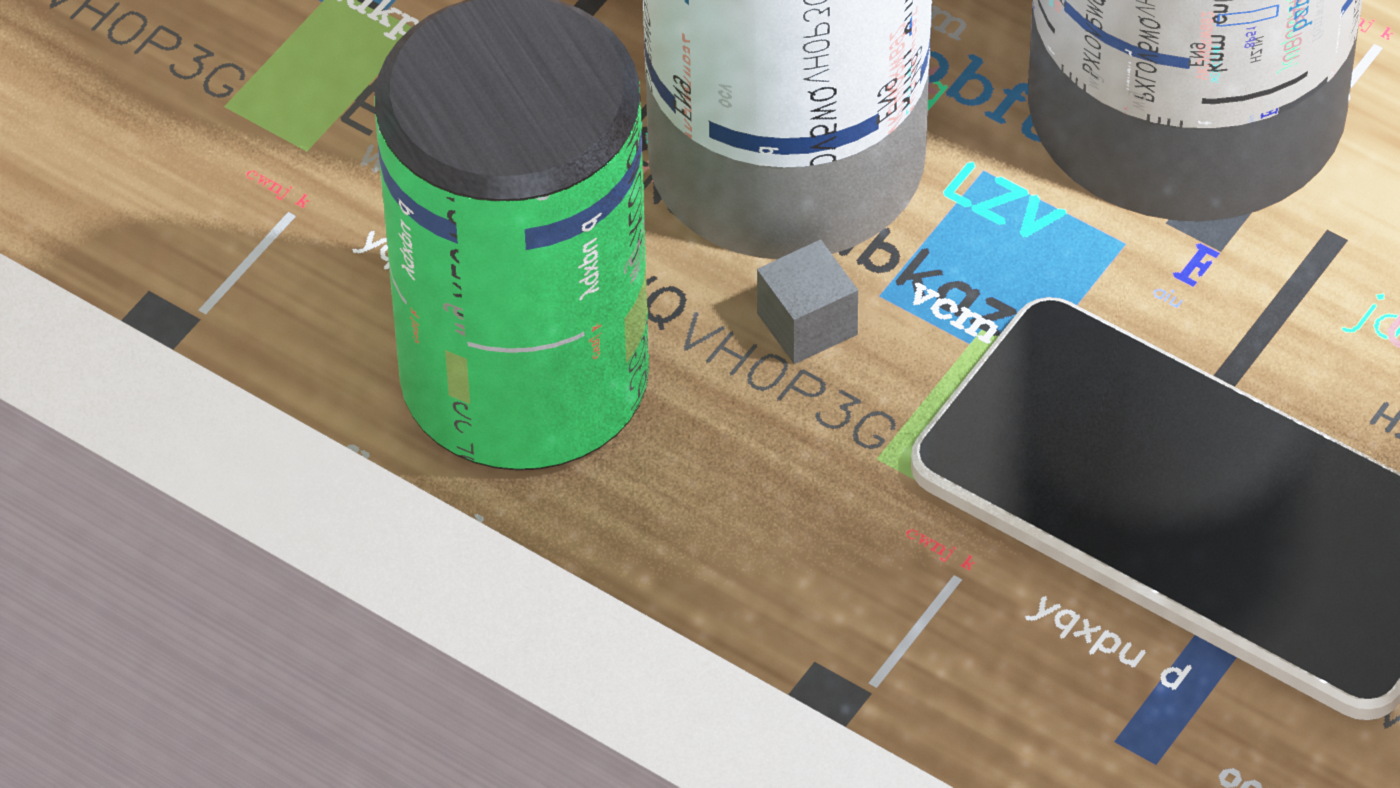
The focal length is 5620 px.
Q: How far does the camera sit from the block near (807,301)?
A: 1.48 m.
Q: Looking at this photo, what's the depth of the phone near (1181,499)?
A: 1.45 m.
Q: Which is closer: the spot at pixel (116,450), the spot at pixel (1069,329)?
A: The spot at pixel (116,450).
Q: How far into the scene is the can near (515,230), counting from the camera?
A: 1.39 m.
Q: The can near (515,230) from the block near (807,301), distance?
A: 0.12 m.
Q: Seen from the camera, which is farther off, the spot at pixel (618,712) or the spot at pixel (899,40)?
A: The spot at pixel (899,40).
Q: Work out how far the spot at pixel (402,297) is from the camera's viewpoint.
A: 1.43 m.
Q: Depth of the spot at pixel (1283,61) from the viewer?
A: 1.47 m.
